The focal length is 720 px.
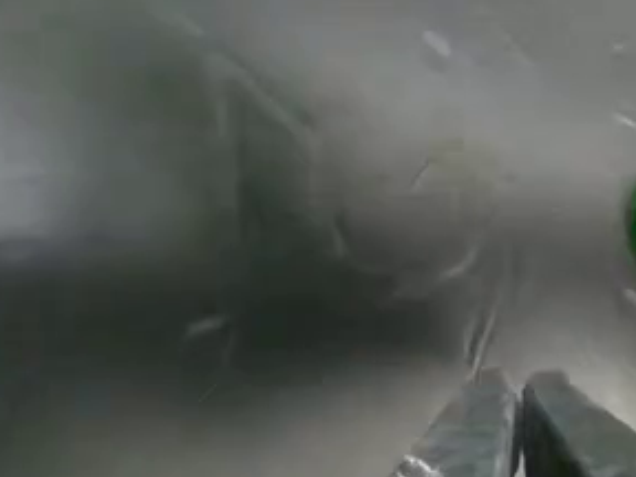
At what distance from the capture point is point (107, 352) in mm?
113

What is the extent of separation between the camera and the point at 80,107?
109 mm

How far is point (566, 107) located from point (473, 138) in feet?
0.057

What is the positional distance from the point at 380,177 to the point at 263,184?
0.018 meters

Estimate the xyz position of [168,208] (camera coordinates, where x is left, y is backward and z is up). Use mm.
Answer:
(21, -112, 4)

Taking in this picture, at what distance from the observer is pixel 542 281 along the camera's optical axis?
121mm

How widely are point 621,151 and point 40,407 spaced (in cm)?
10.2

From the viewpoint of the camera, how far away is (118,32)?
4.27 inches

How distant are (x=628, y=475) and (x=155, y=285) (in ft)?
0.241

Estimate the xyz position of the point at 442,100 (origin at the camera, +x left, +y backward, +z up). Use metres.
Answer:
(-0.020, -0.115, 0.022)

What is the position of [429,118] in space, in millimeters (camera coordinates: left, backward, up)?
(-18, -115, 19)

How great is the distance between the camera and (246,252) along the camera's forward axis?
0.374ft

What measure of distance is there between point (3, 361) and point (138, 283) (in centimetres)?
2.1

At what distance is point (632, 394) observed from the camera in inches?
4.96

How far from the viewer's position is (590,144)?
0.390ft

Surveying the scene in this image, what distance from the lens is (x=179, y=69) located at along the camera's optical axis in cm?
11.0

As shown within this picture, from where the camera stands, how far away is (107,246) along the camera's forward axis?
111 mm

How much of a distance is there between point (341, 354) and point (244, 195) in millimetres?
30
